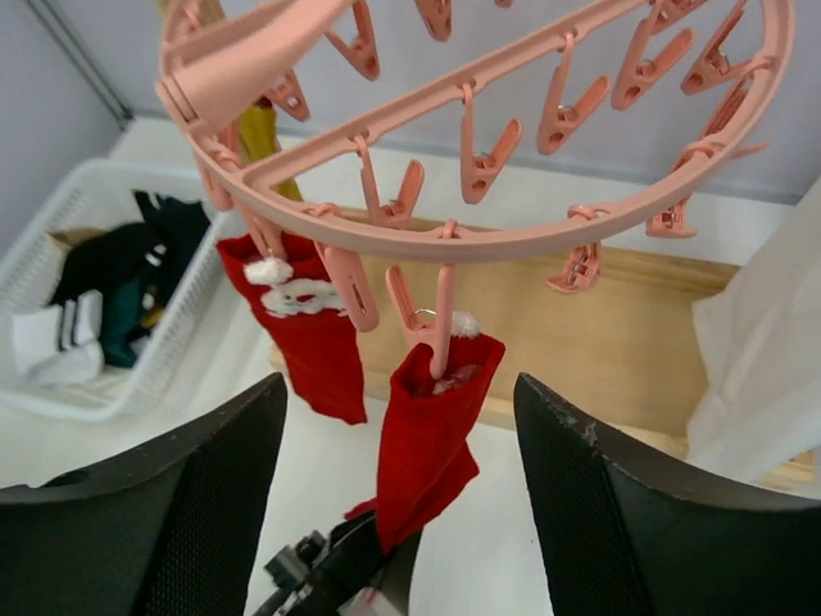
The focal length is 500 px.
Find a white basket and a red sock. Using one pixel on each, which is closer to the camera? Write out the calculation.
White basket: pixel (93, 198), depth ≈ 71.7 cm
Red sock: pixel (317, 347), depth ≈ 36.1 cm
Compare the depths: 36.1 < 71.7
Answer: red sock
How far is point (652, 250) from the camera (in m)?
0.659
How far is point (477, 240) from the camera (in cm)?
20.7
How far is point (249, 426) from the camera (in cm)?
11.0
